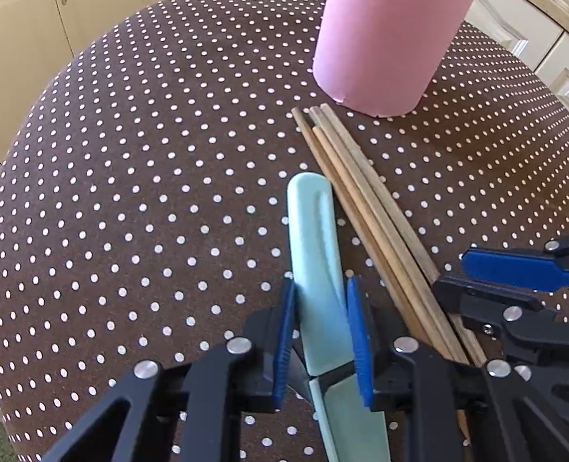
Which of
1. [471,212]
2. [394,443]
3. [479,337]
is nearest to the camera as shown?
[394,443]

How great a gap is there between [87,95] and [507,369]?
9.80 inches

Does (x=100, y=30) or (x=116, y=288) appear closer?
(x=116, y=288)

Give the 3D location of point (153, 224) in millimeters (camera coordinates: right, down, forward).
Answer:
(-61, -2, 132)

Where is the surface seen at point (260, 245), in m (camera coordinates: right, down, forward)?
(-0.010, 0.006, 0.133)

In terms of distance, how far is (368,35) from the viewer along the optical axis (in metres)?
0.124

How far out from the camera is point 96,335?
0.110m

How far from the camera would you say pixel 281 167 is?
149mm

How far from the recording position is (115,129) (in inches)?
5.95

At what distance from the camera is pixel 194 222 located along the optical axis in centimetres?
13.4

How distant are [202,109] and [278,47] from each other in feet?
0.264

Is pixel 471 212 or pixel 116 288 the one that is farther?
pixel 471 212

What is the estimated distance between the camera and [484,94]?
20.2cm

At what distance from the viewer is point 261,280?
12.7cm

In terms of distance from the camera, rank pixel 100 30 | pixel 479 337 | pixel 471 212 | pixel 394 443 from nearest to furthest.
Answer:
pixel 394 443 < pixel 479 337 < pixel 471 212 < pixel 100 30

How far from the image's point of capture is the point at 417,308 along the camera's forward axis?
0.399 ft

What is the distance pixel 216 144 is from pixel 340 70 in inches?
3.17

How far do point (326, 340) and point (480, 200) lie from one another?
124mm

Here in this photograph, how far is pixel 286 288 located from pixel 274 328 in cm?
2.5

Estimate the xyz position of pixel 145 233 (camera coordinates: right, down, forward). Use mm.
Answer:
(-63, 2, 130)

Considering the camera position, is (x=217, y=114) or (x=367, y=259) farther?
(x=217, y=114)

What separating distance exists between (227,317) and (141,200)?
6.8 centimetres

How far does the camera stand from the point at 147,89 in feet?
0.541
